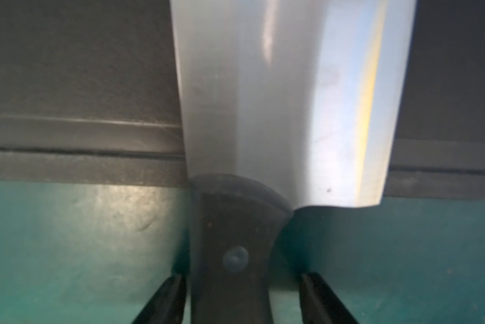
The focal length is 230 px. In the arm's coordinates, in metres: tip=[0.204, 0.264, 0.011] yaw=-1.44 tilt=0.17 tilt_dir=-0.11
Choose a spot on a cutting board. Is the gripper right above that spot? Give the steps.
Cutting board: at (29, 53)
Spot straight below the gripper: (247, 301)
Error right in the image ≈ -0.064 m
Error up in the image ≈ 0.085 m
Image right, in the arm's axes = (cos(yaw), sin(yaw)) = (cos(-1.44), sin(-1.44)) = (0.130, -0.991)
Image up, in the arm's axes = (-sin(yaw), cos(yaw)) = (0.991, 0.130)
Move = error right * image right + error up * image up = -0.064 * (0.130, -0.991) + 0.085 * (0.991, 0.130) = (0.076, 0.074) m
New position = tip + move = (0.204, 0.264) + (0.076, 0.074) = (0.280, 0.338) m
Length of the move = sqrt(0.076^2 + 0.074^2) = 0.106 m
Lined up (within 0.02 m)? 0.106 >= 0.02, so no
